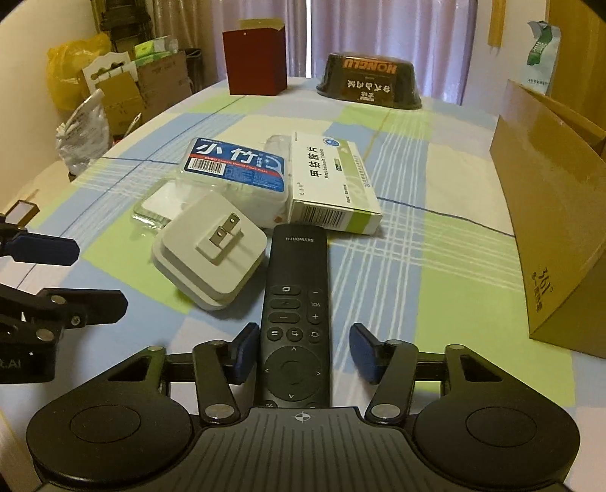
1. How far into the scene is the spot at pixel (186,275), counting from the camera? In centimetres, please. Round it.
I'd estimate 16 cm.
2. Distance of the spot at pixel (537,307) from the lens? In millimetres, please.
Somewhere near 153 mm.
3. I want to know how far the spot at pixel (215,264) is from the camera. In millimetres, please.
The spot at pixel (215,264) sits about 160 mm away.
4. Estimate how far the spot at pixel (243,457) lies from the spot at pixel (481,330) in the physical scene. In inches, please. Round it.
Somewhere around 7 in.
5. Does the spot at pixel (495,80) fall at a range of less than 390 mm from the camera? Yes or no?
No.
